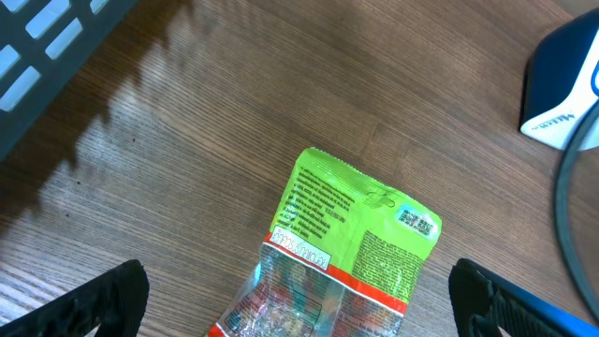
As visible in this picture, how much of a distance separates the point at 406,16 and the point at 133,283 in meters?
0.333

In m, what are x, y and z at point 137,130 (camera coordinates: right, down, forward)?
(-0.119, -0.028, 0.219)

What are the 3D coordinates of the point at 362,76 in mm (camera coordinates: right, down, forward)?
(58, -86, 283)

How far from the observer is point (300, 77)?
264mm

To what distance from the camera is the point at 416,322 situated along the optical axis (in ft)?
0.839

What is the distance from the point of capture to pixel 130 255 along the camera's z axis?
0.204m

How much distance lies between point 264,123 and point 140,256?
0.132m

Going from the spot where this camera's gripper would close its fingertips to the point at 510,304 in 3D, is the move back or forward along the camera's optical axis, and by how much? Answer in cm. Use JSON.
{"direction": "back", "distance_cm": 2.7}

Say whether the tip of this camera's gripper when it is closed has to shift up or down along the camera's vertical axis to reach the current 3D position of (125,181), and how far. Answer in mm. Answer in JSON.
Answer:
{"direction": "up", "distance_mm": 25}

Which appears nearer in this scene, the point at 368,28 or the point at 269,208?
the point at 269,208

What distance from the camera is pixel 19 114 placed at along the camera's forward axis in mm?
172

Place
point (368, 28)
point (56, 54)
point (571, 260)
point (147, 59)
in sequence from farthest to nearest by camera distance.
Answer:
point (571, 260) → point (368, 28) → point (147, 59) → point (56, 54)

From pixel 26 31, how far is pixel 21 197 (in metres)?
0.111

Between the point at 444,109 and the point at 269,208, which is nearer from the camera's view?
the point at 269,208

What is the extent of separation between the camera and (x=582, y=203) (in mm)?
337

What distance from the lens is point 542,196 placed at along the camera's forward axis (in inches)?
12.65

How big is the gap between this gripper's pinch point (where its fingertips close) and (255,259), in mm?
140

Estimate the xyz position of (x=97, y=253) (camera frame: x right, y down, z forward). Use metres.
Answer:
(-0.134, 0.056, 0.199)

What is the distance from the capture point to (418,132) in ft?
0.950

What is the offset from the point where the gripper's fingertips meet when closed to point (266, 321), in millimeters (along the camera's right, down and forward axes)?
(-21, 65, 100)

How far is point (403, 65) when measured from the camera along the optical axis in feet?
0.979

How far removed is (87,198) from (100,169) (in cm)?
2.1

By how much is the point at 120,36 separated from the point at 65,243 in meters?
0.152

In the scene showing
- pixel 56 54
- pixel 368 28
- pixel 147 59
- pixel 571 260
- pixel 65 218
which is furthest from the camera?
pixel 571 260

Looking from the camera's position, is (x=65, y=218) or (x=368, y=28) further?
(x=368, y=28)

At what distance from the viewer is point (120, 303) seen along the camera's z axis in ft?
0.268

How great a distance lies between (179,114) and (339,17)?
0.174 metres
